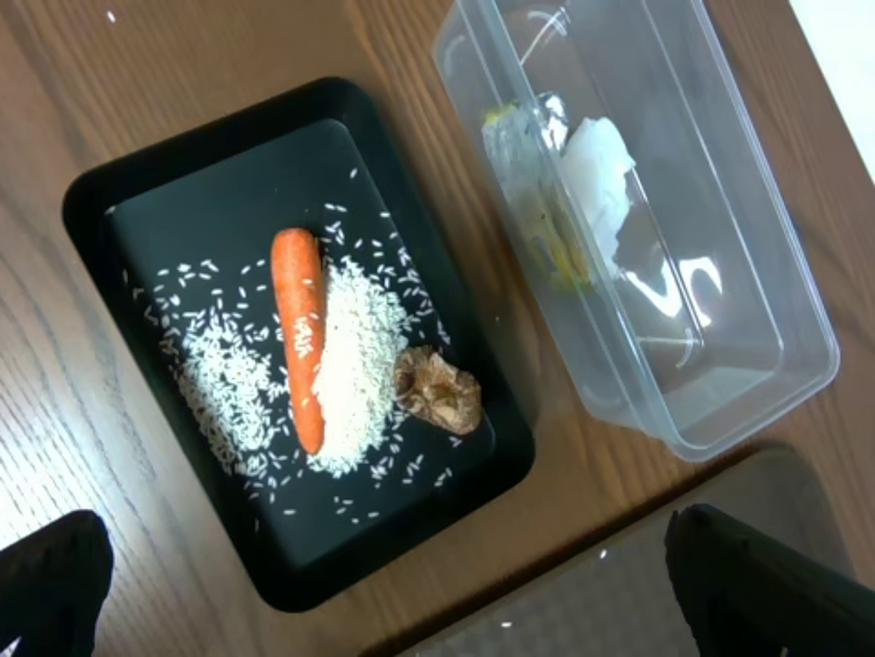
the black tray near (190, 201) width across (m)	0.197
measured depth of the black tray near (190, 201) (m)	0.363
viewer distance to the carrot near (296, 263) (m)	0.353
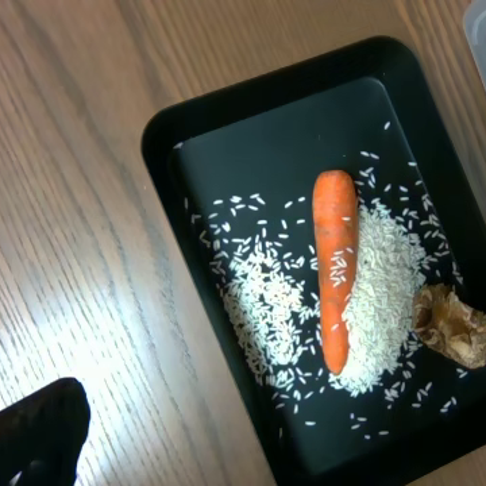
the carrot near (336, 208) width across (m)	0.024
measured depth of the black tray near (243, 142) (m)	0.308
viewer distance to the carrot near (336, 208) (m)	0.290
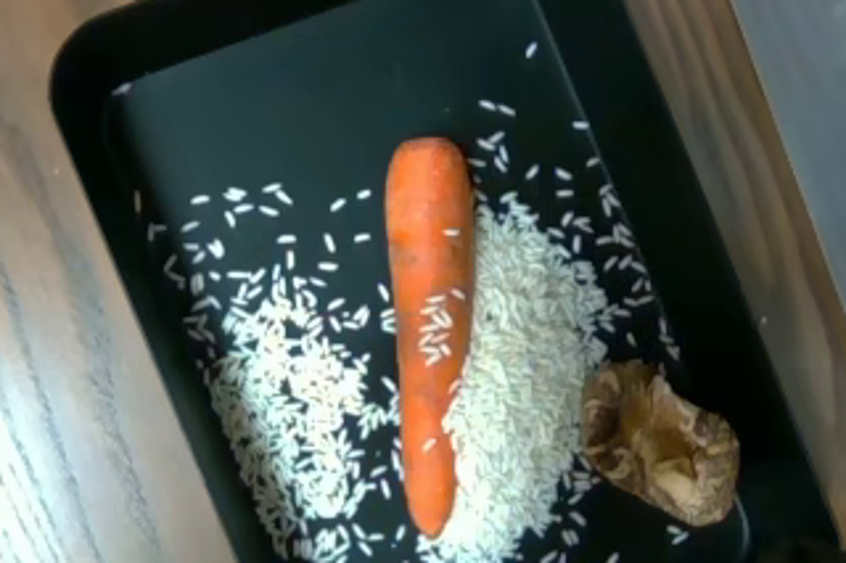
measured depth of the black tray near (331, 51) (m)	0.313
viewer distance to the carrot near (432, 196) (m)	0.290
